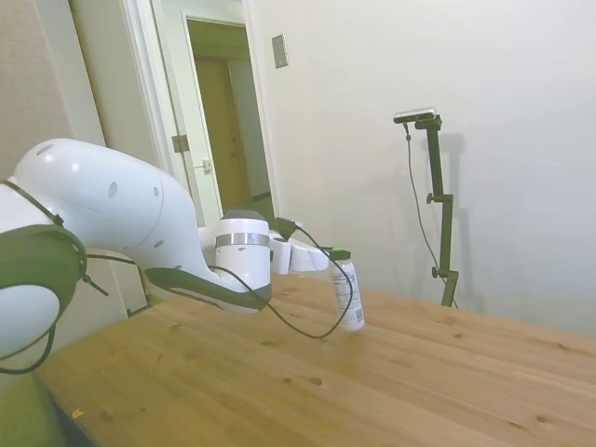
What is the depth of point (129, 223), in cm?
47.7
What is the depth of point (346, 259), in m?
0.833
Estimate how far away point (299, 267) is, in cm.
70.3
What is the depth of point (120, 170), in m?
0.462
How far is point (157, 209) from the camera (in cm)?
49.3
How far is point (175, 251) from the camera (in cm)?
50.3
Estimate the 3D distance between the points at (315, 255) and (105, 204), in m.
0.381
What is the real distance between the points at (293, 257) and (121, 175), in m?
0.350
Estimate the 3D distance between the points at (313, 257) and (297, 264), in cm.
3.4
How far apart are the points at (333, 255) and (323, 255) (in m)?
0.100
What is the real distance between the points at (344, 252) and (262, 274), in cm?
29.0
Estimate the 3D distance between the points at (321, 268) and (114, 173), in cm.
40.7
